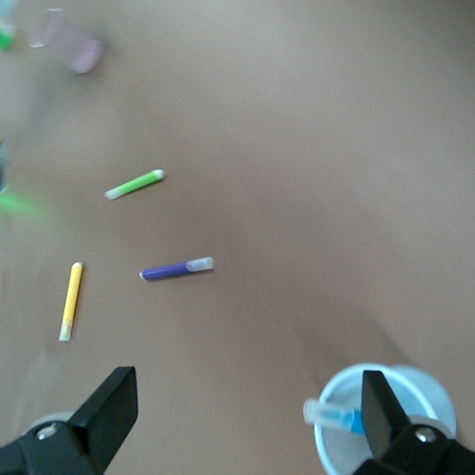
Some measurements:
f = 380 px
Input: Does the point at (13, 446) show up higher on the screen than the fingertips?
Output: No.
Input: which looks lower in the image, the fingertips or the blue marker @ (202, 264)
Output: In the image, the fingertips appear lower than the blue marker @ (202, 264).
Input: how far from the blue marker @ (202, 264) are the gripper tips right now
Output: Distance from the fingertips to the blue marker @ (202, 264): 35.2 cm.
